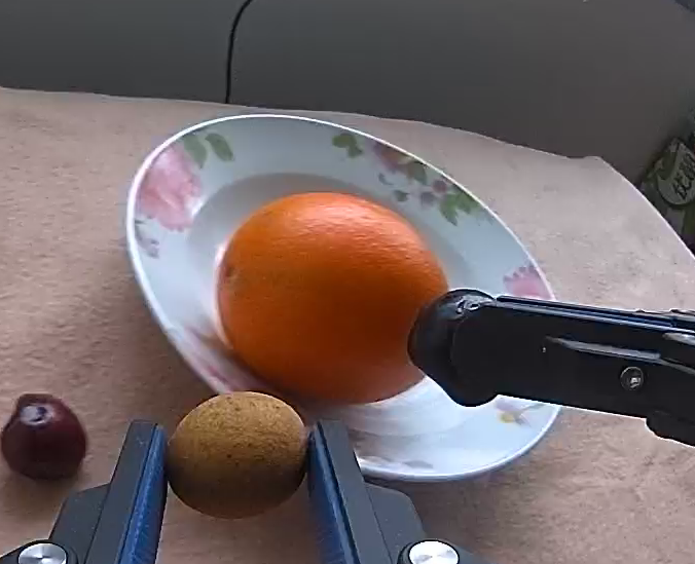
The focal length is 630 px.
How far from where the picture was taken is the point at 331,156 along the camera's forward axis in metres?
0.290

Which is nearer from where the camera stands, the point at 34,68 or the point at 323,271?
the point at 323,271

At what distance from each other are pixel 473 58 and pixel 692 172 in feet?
1.483

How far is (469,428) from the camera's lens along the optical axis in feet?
0.692

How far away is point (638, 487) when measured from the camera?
0.250 meters

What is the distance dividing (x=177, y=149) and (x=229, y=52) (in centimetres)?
24.6

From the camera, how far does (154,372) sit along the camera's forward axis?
19.7 centimetres

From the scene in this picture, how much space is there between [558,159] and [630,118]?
1.183ft

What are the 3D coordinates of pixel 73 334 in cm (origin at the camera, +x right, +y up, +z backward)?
(-8.8, -1.7, -19.1)

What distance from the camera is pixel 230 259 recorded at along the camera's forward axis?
18.2cm

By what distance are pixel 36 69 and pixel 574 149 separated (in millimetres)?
627

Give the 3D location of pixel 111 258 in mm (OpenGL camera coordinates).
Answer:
(-87, 9, -222)

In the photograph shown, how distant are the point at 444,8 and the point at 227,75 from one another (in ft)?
0.679

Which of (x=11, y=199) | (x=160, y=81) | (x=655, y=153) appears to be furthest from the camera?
(x=655, y=153)

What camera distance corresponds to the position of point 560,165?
1.591 ft

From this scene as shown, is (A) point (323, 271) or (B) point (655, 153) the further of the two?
(B) point (655, 153)

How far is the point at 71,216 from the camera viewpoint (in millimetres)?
229

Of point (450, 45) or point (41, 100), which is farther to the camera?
point (450, 45)

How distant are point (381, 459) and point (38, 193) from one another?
16.7 cm

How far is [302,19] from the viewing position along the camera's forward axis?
471mm

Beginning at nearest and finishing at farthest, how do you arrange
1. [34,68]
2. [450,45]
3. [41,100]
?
1. [41,100]
2. [34,68]
3. [450,45]

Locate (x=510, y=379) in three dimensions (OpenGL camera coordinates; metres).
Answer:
(0.035, -0.021, -0.131)

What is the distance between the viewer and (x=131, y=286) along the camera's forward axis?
217 millimetres
